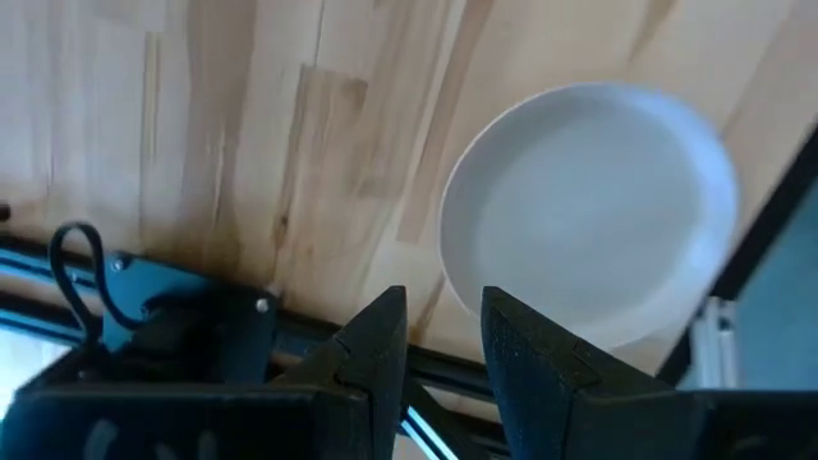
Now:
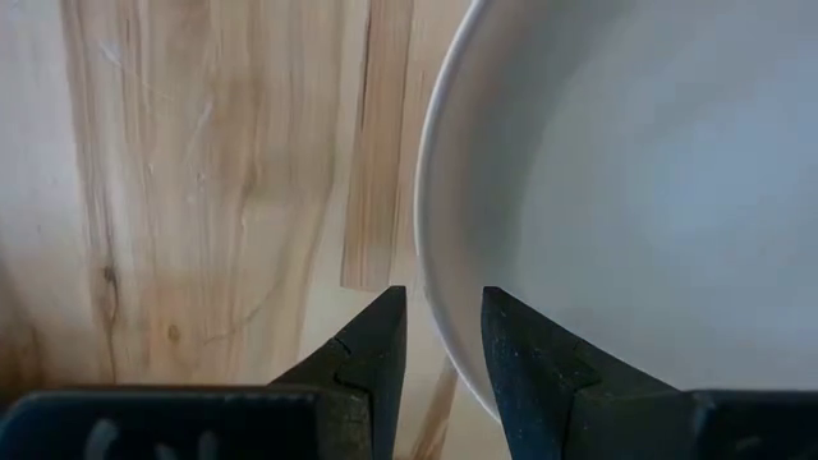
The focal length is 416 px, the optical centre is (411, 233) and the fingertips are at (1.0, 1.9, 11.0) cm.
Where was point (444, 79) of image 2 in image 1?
[467, 152]
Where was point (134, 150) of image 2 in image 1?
[313, 162]
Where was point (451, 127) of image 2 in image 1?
[460, 179]
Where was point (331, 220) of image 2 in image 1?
[397, 209]
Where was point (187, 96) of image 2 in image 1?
[343, 143]
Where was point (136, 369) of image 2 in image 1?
[287, 266]
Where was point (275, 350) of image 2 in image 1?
[357, 269]
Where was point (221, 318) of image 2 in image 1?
[335, 247]
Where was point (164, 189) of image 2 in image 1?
[322, 183]
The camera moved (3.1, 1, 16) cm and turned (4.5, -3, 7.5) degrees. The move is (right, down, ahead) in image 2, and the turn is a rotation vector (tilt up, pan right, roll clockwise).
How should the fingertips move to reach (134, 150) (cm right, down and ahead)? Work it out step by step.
In image 1: (313, 162)
Lens distortion: small
With the camera's turn undone = (313, 162) rotated by (-4.5, 3, -7.5) degrees = (330, 207)
Parallax in x = 330 − 134 = 196 px
Pixels from centre = 330 − 411 = -81 px
Depth = (focal length × move right − pixels from centre × move ahead) / parallax = (416 × 3.1 − (-81) × 16) / 196 = (1289.6 − (-1296)) / 196 = 2585.6 / 196 = 13.2 cm
Right of the camera = (x − centre x) × depth / focal length = (134 − 411) × 13.2 / 416 = -8.8 cm
Down from the camera = (y − centre y) × depth / focal length = (150 − 233) × 13.2 / 416 = -2.6 cm
From the fingertips = (right, down, depth) − fingertips = (-8.8, -2.6, 13.2) − (1.0, 1.9, 11.0) = (-9.8, -4.5, 2.2) cm
Would closing now pinch that exact spot? no
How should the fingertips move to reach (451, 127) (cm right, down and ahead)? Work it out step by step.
In image 1: (460, 179)
Lens distortion: small
With the camera's turn undone = (460, 179) rotated by (-4.5, 3, -7.5) degrees = (476, 204)
Parallax in y = 204 − 127 = 77 px
Pixels from centre = 204 − 233 = -29 px
Depth = (focal length × move down − pixels from centre × move ahead) / parallax = (416 × 1 − (-29) × 16) / 77 = (416 − (-464)) / 77 = 880 / 77 = 11.4 cm
Right of the camera = (x − centre x) × depth / focal length = (451 − 411) × 11.4 / 416 = 1.1 cm
Down from the camera = (y − centre y) × depth / focal length = (127 − 233) × 11.4 / 416 = -2.9 cm
From the fingertips = (right, down, depth) − fingertips = (1.1, -2.9, 11.4) − (1.0, 1.9, 11.0) = (0.1, -4.8, 0.4) cm
Would closing now pinch that exact spot? no
